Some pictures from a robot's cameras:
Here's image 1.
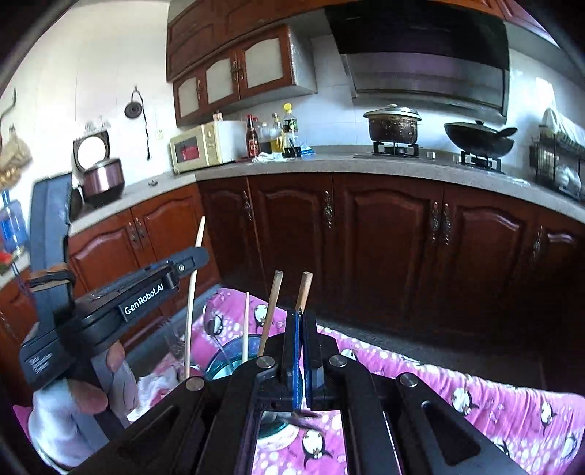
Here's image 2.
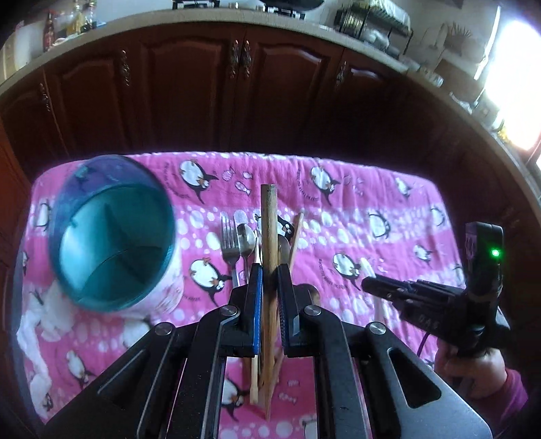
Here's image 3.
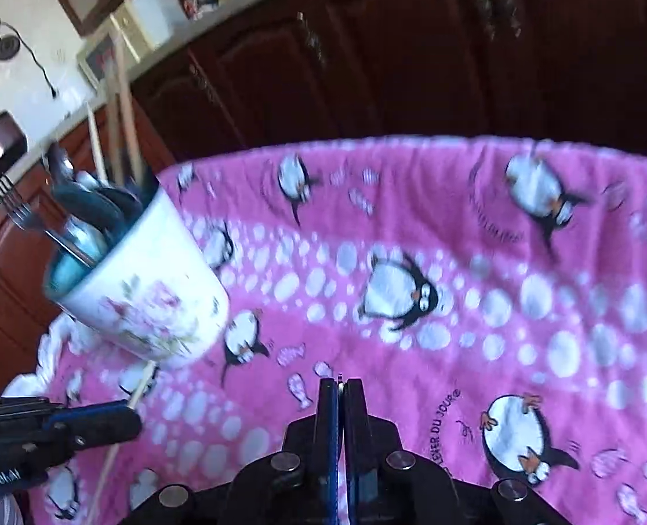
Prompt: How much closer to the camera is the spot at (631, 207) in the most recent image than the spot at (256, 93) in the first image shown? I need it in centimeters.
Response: 84.1

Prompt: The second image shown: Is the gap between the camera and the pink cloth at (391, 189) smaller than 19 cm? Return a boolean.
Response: false

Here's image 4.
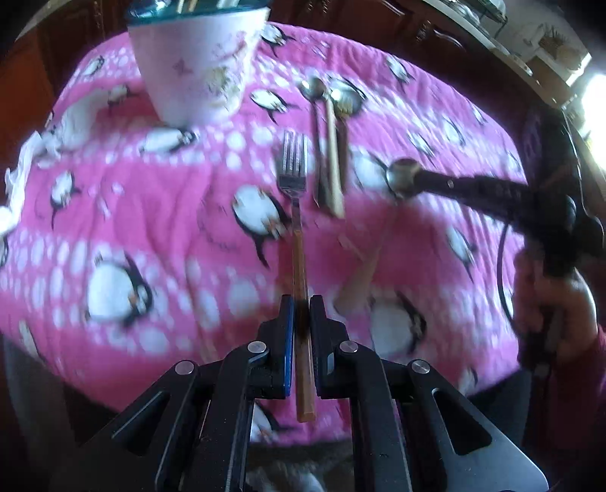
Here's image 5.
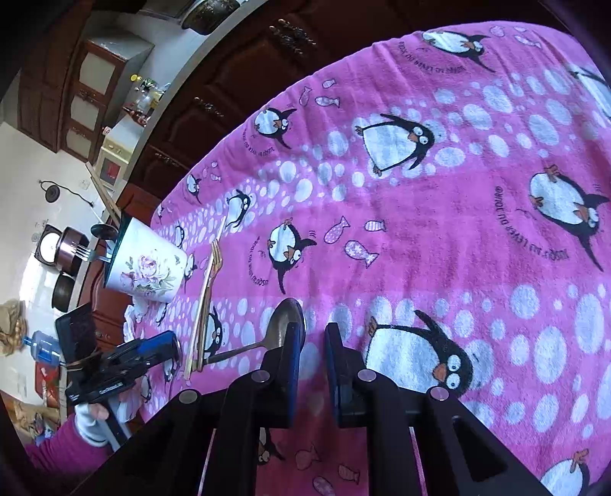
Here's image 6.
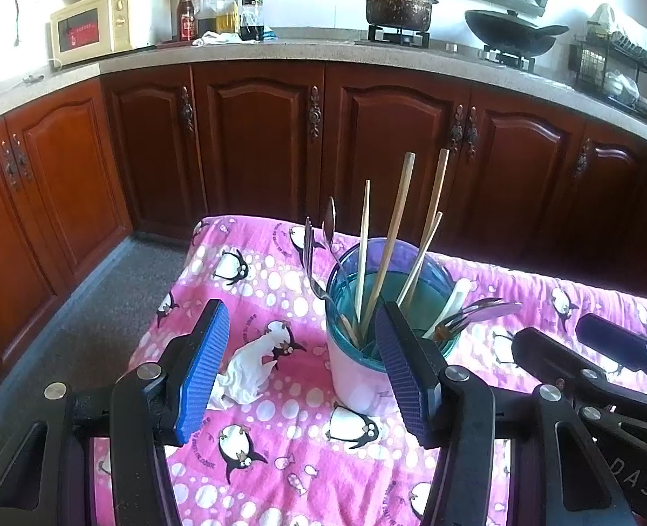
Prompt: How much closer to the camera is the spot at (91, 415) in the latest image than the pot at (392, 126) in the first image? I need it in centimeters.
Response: 63.0

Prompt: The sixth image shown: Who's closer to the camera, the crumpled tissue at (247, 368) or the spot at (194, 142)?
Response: crumpled tissue at (247, 368)

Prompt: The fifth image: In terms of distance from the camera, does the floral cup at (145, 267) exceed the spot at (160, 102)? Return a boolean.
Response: false

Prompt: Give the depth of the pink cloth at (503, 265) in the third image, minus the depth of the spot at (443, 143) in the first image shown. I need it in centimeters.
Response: -69.3

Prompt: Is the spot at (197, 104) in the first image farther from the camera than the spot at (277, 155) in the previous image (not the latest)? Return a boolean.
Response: true

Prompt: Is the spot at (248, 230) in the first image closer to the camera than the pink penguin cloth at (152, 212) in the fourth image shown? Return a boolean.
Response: false

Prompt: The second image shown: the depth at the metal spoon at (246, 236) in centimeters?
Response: 27.3

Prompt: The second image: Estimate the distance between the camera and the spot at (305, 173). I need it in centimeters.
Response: 30.5

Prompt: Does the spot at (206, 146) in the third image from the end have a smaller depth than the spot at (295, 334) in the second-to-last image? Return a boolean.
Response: false

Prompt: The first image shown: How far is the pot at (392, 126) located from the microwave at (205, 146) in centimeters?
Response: 106.8

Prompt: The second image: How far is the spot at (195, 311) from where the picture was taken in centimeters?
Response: 20.9

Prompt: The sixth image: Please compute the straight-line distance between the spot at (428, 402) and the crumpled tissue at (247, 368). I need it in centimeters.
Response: 26.3

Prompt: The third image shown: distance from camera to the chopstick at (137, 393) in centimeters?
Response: 25.0

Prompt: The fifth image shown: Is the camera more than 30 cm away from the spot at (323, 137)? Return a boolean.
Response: false

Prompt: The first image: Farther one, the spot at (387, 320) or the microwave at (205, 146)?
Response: microwave at (205, 146)

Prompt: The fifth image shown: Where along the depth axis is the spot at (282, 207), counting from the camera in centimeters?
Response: 19.7

